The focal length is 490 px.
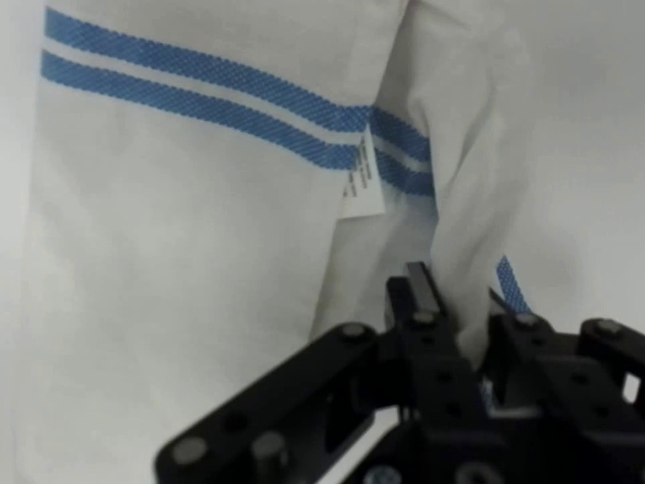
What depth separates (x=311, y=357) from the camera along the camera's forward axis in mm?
111

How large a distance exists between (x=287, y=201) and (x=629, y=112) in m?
0.134

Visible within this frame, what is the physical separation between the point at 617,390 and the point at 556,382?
1.1 centimetres

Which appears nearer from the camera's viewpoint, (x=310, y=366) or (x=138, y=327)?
(x=310, y=366)

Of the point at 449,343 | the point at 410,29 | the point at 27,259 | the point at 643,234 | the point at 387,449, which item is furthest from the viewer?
the point at 27,259

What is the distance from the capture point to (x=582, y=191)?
19.1 centimetres

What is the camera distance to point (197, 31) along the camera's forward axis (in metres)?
0.181

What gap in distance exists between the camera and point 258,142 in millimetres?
194

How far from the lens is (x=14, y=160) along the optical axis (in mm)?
218

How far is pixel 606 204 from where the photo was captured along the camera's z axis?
19.3 cm

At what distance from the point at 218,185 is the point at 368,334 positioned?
0.105 metres

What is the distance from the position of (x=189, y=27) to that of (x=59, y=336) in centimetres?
15.2

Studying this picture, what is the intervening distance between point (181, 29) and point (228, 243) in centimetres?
8.3

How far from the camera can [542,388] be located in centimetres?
10.1

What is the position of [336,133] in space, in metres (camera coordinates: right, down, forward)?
(0.006, -0.041, 0.186)

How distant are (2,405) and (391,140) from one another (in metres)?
0.252

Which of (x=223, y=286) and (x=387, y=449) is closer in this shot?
(x=387, y=449)

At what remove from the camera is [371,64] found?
17.5cm

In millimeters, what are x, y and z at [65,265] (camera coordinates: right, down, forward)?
(-113, 10, 222)

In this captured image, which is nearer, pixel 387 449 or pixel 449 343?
pixel 387 449

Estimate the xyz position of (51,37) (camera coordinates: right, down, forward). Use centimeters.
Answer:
(-10.0, -7.6, 18.7)

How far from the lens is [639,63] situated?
173 millimetres

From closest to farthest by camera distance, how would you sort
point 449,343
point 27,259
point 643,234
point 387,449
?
point 387,449 < point 449,343 < point 643,234 < point 27,259
